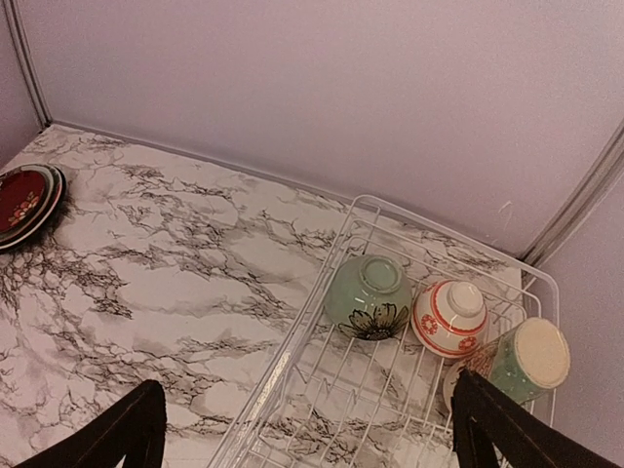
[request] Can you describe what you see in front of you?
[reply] A white wire rack stands on a marbled surface, holding a few upturned bowls and a cup-like green and cream item. A dark-rimmed red round dish sits at the left edge, and plain pale walls or panels rise behind. Two dark gripper fingers show at the bottom of the view.
[request] Tell me the distance between the camera and the upturned pale green bowl near (367, 291). Use meters. Return JSON.
[reply] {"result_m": 0.373}
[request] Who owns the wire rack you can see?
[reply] I can't tell from the photo who owns the rack.
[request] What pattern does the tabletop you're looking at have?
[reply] White marble with dark veining
[request] Need depth of the red-and-white bowl near (448, 317) from the camera. Use meters. Return JSON.
[reply] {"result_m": 0.371}
[request] In three-dimensional space, how far apart are the green-and-cream mug near (527, 358) and the upturned pale green bowl near (367, 291), in meters? Return JSON.
[reply] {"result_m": 0.191}
[request] Tell me the distance from the viewpoint to the green-and-cream mug near (527, 358). Use meters. Return JSON.
[reply] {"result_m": 0.241}
